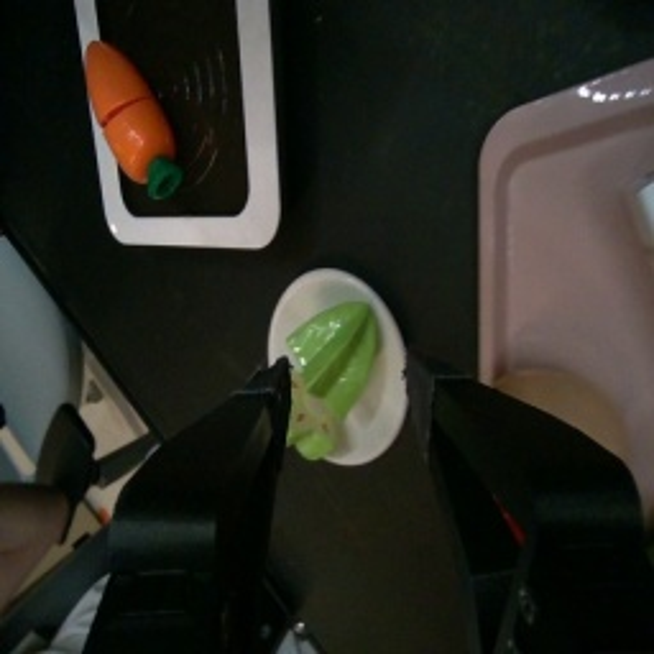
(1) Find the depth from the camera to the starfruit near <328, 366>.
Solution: 220 millimeters
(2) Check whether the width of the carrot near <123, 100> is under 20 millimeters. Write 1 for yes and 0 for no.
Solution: 0
